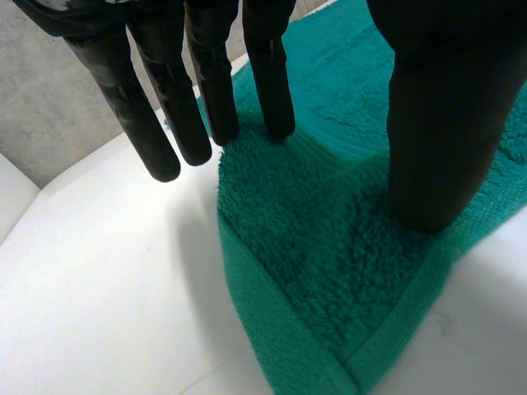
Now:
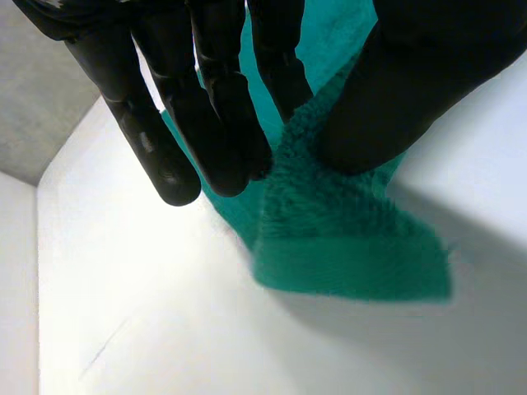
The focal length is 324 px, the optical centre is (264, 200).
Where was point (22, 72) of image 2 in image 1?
[78, 64]
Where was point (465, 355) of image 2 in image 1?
out of view
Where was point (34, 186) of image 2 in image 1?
[39, 188]
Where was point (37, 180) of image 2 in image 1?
[45, 183]
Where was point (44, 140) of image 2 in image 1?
[72, 141]
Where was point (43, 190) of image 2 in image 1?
[43, 195]
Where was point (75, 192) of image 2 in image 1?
[65, 210]
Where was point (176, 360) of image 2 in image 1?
out of view
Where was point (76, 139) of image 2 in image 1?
[105, 150]
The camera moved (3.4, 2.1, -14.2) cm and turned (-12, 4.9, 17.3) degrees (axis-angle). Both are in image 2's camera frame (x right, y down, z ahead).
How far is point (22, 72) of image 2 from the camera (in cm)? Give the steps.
Match in image 1: (78, 64)
Lens distortion: small
With the camera's turn undone = (78, 64) rotated by (12, -4.9, -17.3) degrees = (-32, 45)
Shift in x = -32 − 22 = -54 px
Pixels from centre = -32 − 264 = -296 px
Depth = (focal length × move right − pixels from centre × move ahead) / shift = (324 × 3.4 − (-296) × (-14.2)) / (-54) = (1101.6 − 4203.2) / (-54) = -3101.6 / (-54) = 57.4 cm
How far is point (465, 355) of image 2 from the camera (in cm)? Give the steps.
Match in image 1: out of view, so can't triangulate
Depth by eye ≈ 13.0 cm
